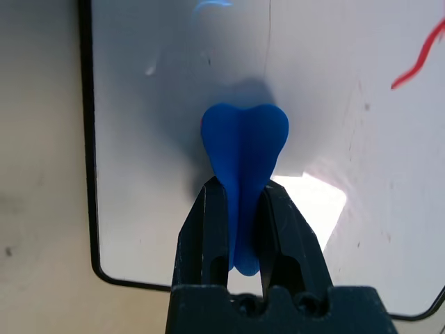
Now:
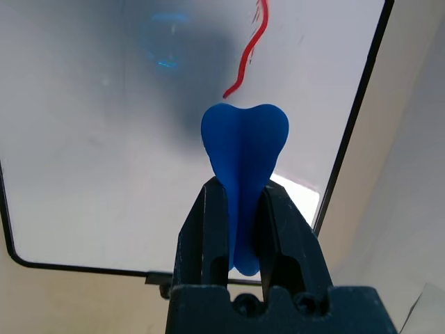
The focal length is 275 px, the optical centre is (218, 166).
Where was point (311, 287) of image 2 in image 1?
on the gripper
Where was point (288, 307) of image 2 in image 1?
on the gripper
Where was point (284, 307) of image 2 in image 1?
on the gripper
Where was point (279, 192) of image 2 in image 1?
on the gripper
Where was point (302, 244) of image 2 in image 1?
on the gripper
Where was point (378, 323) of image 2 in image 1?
on the gripper
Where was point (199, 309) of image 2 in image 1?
on the gripper
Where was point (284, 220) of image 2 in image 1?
on the gripper
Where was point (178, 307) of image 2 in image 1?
on the gripper
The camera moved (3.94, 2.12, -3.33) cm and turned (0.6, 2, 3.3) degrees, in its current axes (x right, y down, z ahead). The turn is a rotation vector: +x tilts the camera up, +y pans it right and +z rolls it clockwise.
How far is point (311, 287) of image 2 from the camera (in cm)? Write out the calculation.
Same point in image 1: it moves with the camera, so can't triangulate
Estimated depth ≈ 7.1 cm
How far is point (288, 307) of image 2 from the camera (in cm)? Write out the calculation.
Same point in image 1: it moves with the camera, so can't triangulate
Estimated depth ≈ 6.0 cm
